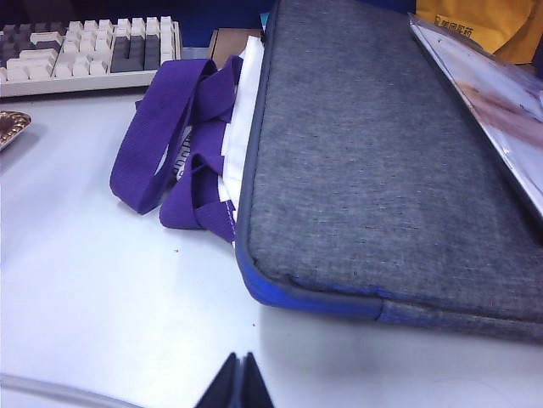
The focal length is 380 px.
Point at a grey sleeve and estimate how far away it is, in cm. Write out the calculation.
Location: (382, 170)
Opposite edges: (249, 145), (516, 182)
Apparent size = √((516 - 249)² + (182 - 145)²) = 270 px
True size ≈ 17.1 cm
Distance from the camera = focal length · true size / apparent size = 380 · 17.1 / 270 = 24.1 cm
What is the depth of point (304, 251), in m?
0.20
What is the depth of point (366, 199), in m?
0.24
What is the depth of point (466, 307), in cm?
19.4
